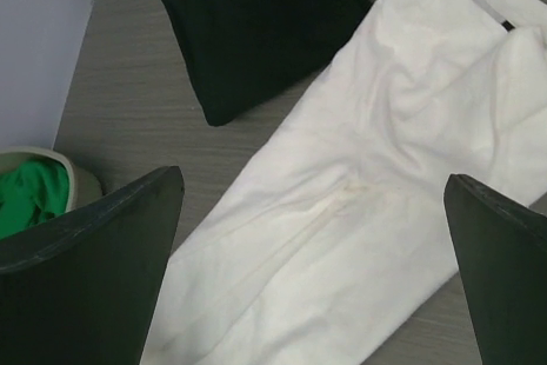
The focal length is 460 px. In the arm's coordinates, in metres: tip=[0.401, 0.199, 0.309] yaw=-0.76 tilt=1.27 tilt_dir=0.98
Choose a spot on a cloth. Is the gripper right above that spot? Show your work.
Cloth: at (324, 245)
Where the gripper would land: (478, 255)
Gap right in the image ≈ -0.147 m
Gap up in the image ≈ 0.014 m
Image right, in the arm's axes = (cos(yaw), sin(yaw)) = (cos(-0.76), sin(-0.76)) = (0.725, -0.689)
Image up, in the arm's axes = (-sin(yaw), cos(yaw)) = (0.689, 0.725)
Move = gap right × image right + gap up × image up = -0.147 × (0.725, -0.689) + 0.014 × (0.689, 0.725) = (-0.097, 0.111) m
New position = tip + move = (0.401, 0.199) + (-0.097, 0.111) = (0.304, 0.310) m
Length of the move = √((-0.097)² + 0.111²) = 0.147 m
Lined up (within 0.02 m)? 0.147 ≥ 0.02, so no
